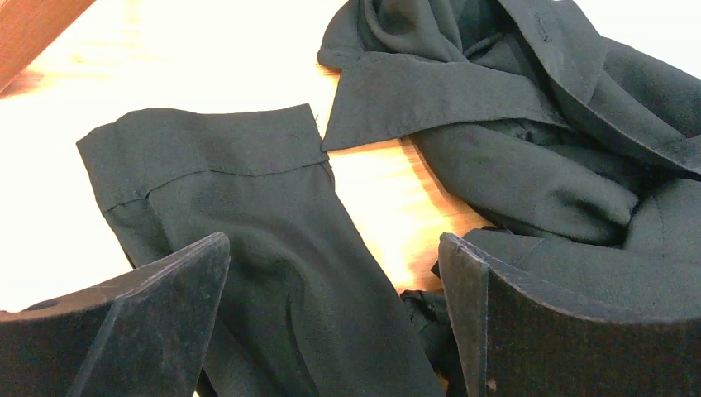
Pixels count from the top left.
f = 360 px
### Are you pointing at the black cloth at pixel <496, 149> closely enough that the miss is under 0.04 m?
No

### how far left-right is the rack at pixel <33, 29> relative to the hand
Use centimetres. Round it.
Left 13 cm

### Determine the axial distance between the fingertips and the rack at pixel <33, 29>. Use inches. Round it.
3 in

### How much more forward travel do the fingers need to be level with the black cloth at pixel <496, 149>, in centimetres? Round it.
6 cm

